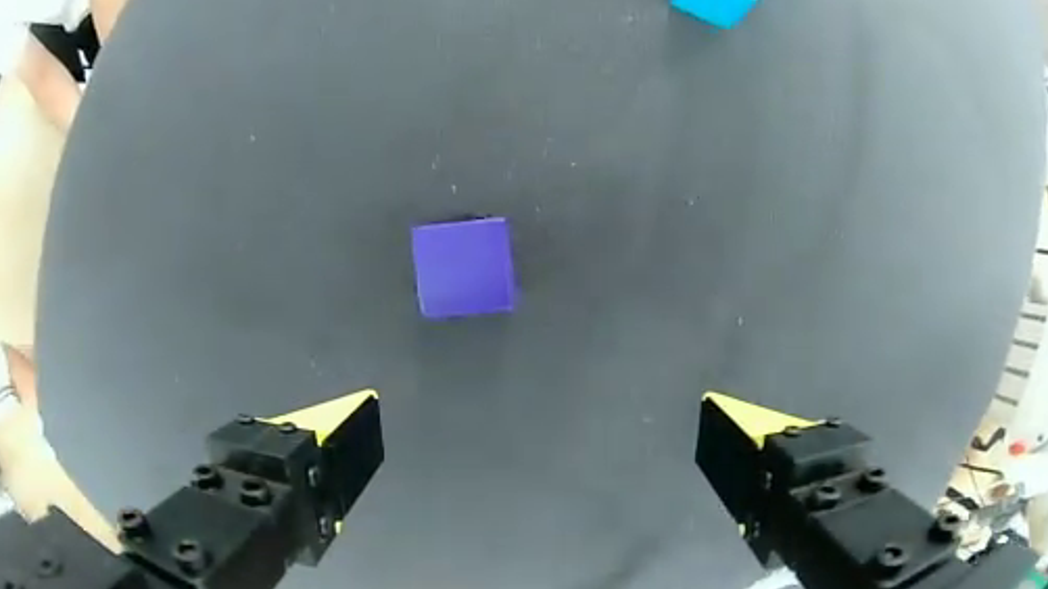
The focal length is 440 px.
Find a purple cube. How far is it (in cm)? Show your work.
Pixel: (464, 268)
Opposite edges: (416, 273), (511, 263)
Span in the image = sqrt((511 - 416)^2 + (273 - 263)^2) = 96 px
True span: about 3.1 cm
Depth = focal length * true span / span in the image = 440 * 3.1 / 96 = 14.2 cm
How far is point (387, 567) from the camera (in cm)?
16.8
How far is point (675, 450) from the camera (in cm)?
17.2
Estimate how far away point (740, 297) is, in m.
0.172
